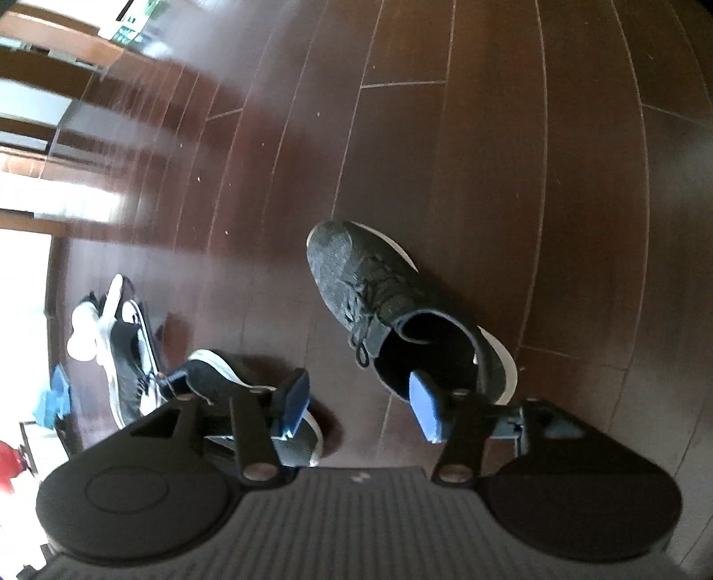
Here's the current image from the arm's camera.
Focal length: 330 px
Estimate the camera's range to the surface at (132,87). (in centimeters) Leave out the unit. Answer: 84.8
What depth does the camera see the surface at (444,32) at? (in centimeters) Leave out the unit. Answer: 34.5
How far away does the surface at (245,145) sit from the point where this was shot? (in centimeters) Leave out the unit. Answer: 50.4
